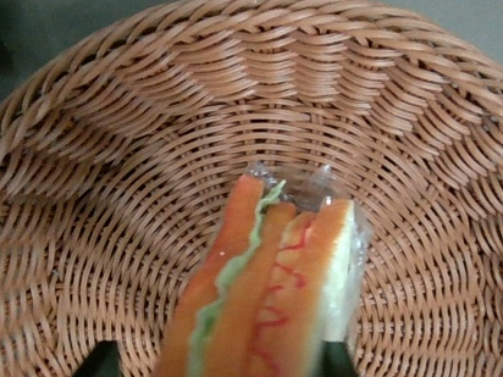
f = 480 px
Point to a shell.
This photo doesn't show any shell.

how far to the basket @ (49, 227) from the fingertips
11.4 cm.

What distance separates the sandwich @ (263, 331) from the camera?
14.2 cm.

